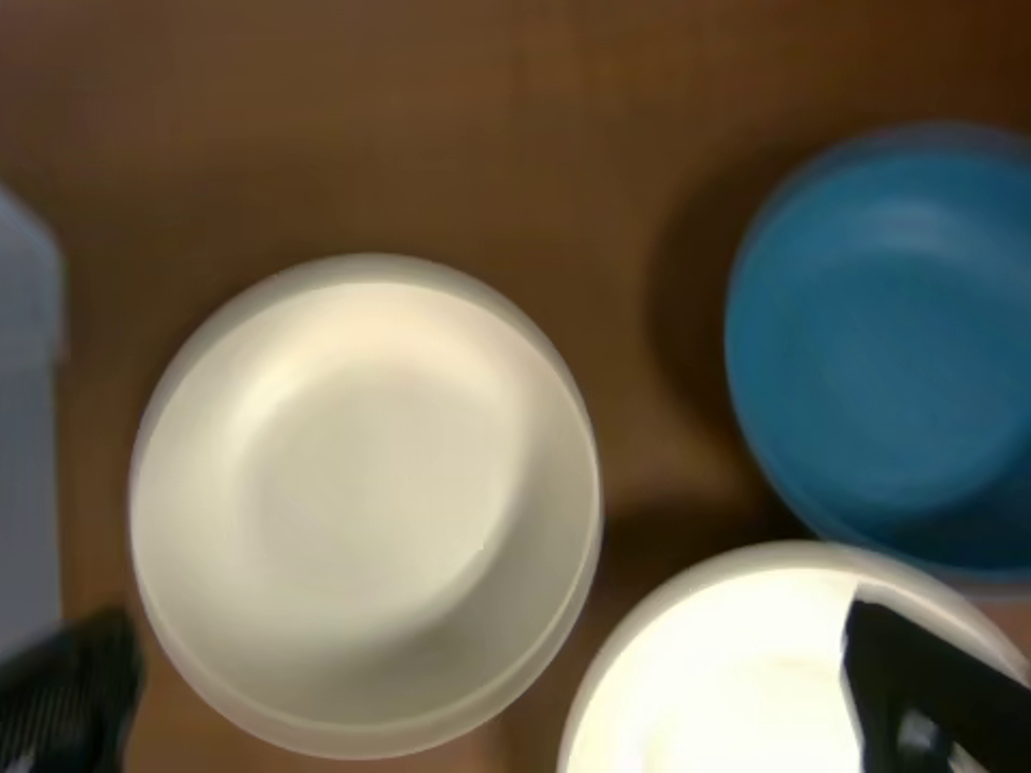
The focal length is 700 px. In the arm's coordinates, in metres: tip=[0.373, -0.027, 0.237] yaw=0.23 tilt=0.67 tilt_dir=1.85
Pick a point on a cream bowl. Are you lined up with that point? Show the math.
Cream bowl: pixel (368, 499)
Going straight down, the gripper lands at: (496, 578)
Offset right in the image ≈ -0.063 m
Offset up in the image ≈ 0.036 m
Image right, in the arm's axes = (cos(yaw), sin(yaw)) = (cos(0.23), sin(0.23)) = (0.974, 0.228)
Image up, in the arm's axes = (-sin(yaw), cos(yaw)) = (-0.228, 0.974)
Move = offset right · image right + offset up · image up = -0.063 · (0.974, 0.228) + 0.036 · (-0.228, 0.974) = (-0.070, 0.021) m
Target = tip + move = (0.373, -0.027) + (-0.070, 0.021) = (0.303, -0.006) m
Distance to move = √((-0.070)² + 0.021²) = 0.073 m
Lined up (within 0.02 m)? 0.073 ≥ 0.02, so no
